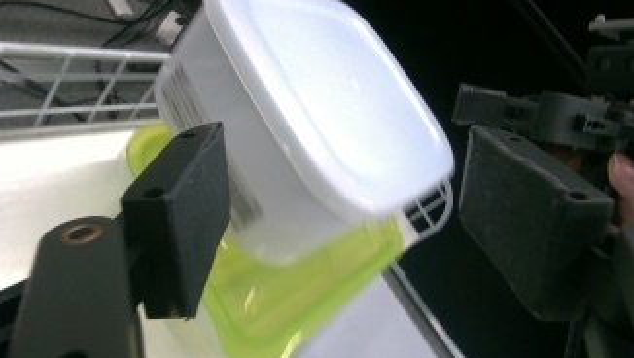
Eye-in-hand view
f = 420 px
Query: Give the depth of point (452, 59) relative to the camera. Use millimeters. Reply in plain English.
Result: Looking through the camera, point (452, 59) is about 1156 mm away.
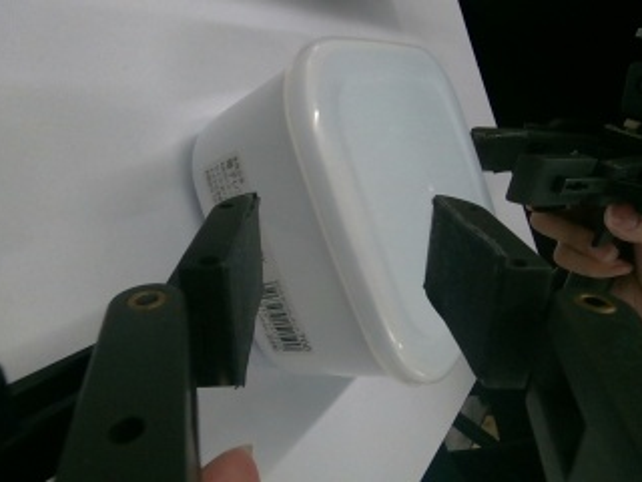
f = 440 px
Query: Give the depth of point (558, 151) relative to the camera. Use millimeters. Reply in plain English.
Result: Looking through the camera, point (558, 151) is about 252 mm away.
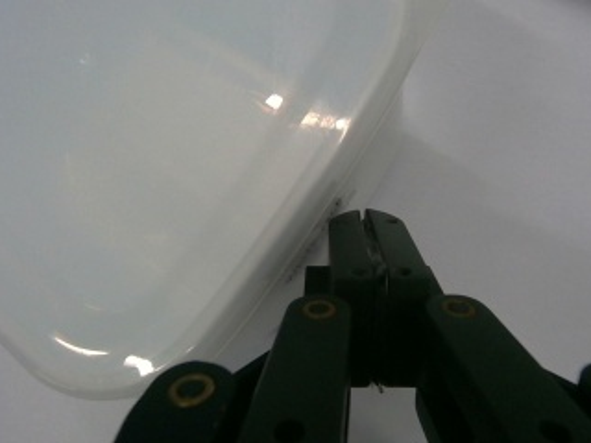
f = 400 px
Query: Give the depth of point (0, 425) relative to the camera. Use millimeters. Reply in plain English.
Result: Looking through the camera, point (0, 425) is about 160 mm away.
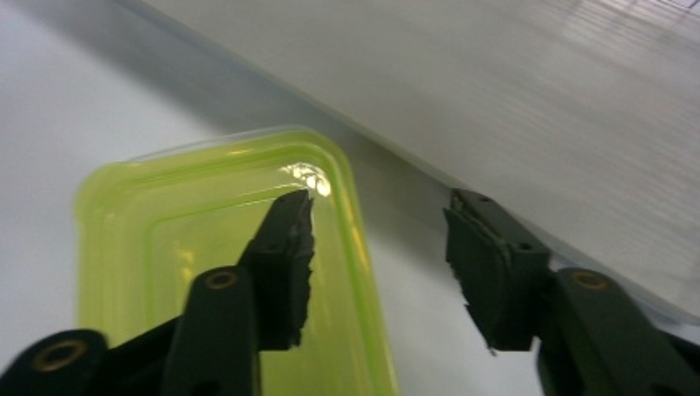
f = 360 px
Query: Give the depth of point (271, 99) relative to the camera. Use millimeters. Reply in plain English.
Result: Looking through the camera, point (271, 99) is about 211 mm away.
